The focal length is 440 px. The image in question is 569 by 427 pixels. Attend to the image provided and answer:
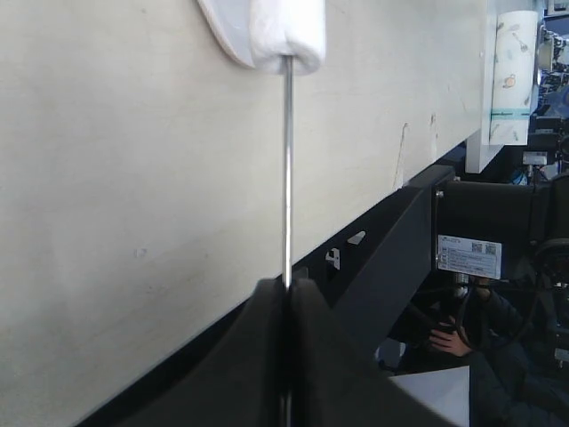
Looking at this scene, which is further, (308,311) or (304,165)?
(304,165)

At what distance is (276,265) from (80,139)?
133mm

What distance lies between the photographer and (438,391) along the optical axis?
0.283 meters

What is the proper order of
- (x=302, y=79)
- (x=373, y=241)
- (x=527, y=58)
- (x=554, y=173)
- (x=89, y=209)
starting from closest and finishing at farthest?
1. (x=89, y=209)
2. (x=302, y=79)
3. (x=373, y=241)
4. (x=527, y=58)
5. (x=554, y=173)

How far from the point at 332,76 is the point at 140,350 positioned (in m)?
0.206

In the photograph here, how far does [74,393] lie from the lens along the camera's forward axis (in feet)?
0.470

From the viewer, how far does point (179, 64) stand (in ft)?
0.576

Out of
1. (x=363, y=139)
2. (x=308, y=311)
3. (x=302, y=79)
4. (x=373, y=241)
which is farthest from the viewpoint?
(x=373, y=241)

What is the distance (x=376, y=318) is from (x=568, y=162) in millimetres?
1077

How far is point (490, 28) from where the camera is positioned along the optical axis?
2.590ft

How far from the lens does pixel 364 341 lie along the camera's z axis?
1.369ft

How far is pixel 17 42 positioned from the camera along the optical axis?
124 millimetres

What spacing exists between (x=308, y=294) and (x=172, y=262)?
89 millimetres

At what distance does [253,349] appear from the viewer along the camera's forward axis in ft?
0.264

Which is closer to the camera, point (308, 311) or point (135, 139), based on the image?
point (308, 311)

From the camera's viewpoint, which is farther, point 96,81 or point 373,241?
point 373,241

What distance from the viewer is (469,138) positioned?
786 millimetres

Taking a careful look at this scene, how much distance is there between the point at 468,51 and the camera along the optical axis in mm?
678

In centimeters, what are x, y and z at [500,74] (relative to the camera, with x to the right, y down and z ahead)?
(40.0, -21.9, 81.3)

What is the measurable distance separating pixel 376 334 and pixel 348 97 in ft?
0.791

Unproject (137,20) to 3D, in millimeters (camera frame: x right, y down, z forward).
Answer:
(-52, -62, 158)

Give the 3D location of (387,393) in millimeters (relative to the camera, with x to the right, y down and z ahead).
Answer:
(16, 31, 67)

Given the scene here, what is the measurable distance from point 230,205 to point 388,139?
22.7cm
